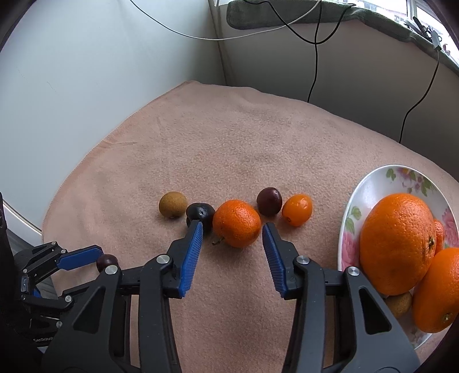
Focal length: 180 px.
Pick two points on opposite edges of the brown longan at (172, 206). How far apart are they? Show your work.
Actual size ≈ 2.8 cm
Edge pixels: (167, 218), (179, 191)
Apparent size = sqrt((179 - 167)^2 + (218 - 191)^2) = 30 px
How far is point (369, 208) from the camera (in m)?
0.113
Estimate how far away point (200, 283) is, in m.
0.120
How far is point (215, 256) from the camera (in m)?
0.133
